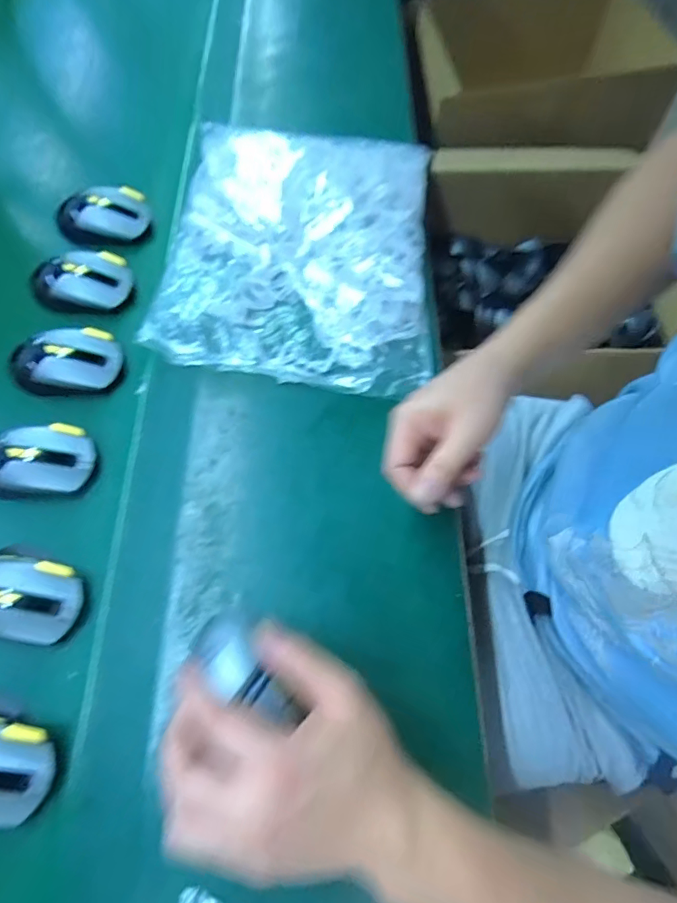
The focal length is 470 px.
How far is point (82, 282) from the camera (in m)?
0.509
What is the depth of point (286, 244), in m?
0.505
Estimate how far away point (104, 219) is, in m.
0.548
